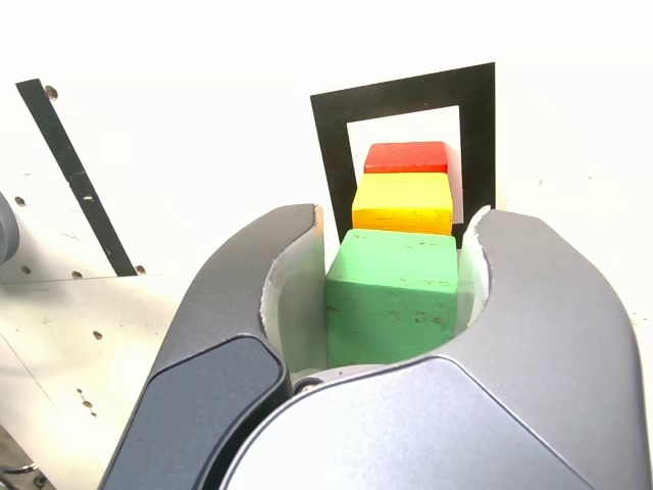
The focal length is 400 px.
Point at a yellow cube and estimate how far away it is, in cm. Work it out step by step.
Position in the image: (413, 203)
Edge pixels: (353, 203), (452, 203)
Apparent span = 452 − 353 = 99 px
True span ≈ 4.0 cm
Distance from the camera = focal length × true span / apparent span = 400 × 4.0 / 99 = 16.2 cm
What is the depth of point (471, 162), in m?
0.226
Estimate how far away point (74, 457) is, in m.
0.496
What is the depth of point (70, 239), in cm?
31.3
